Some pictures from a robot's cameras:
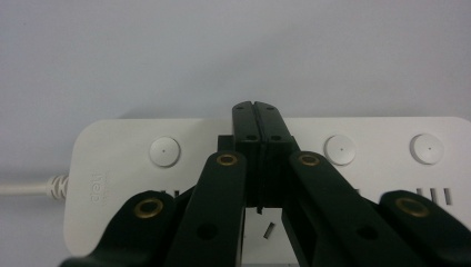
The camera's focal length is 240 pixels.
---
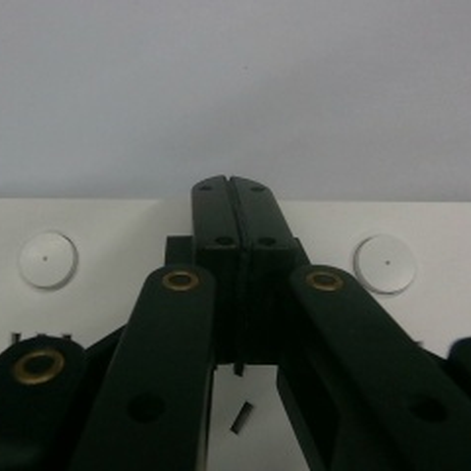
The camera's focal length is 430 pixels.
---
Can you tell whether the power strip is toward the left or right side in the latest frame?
left

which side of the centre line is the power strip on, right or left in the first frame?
left

